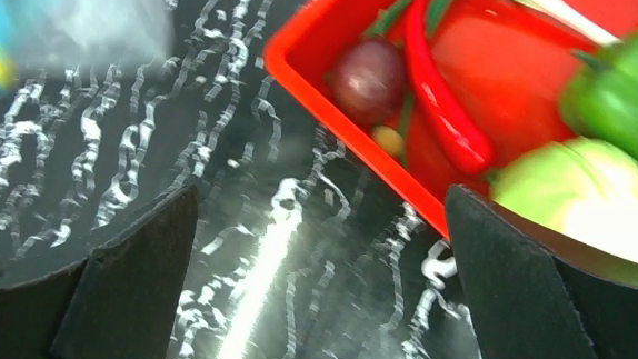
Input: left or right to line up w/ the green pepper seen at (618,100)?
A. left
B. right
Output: B
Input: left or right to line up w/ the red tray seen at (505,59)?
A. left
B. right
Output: B
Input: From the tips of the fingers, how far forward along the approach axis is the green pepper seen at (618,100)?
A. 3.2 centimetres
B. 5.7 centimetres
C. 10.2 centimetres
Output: C
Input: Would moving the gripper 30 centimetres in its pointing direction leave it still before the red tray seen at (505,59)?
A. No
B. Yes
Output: A
